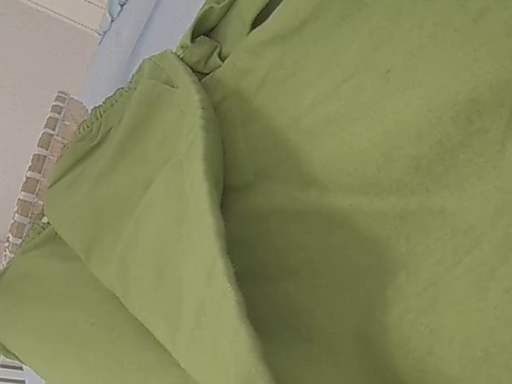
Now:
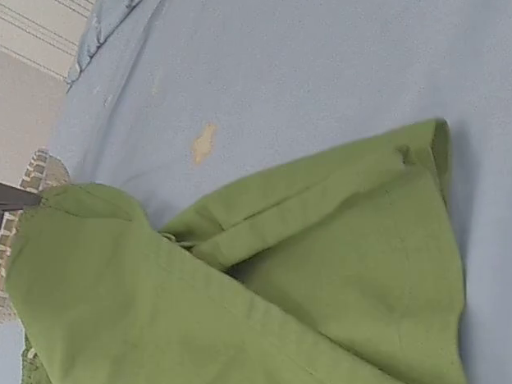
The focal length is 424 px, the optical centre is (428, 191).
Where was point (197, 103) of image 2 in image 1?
hidden
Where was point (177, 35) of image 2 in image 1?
out of view
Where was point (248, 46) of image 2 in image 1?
out of view
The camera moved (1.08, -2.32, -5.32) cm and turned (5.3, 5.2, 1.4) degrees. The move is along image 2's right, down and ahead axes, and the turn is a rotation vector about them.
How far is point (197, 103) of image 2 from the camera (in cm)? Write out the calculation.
Same point in image 1: hidden, so can't triangulate
Estimated depth ~ 34.2 cm
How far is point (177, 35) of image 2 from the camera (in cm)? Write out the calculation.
Same point in image 1: out of view, so can't triangulate
Estimated depth ~ 46.7 cm
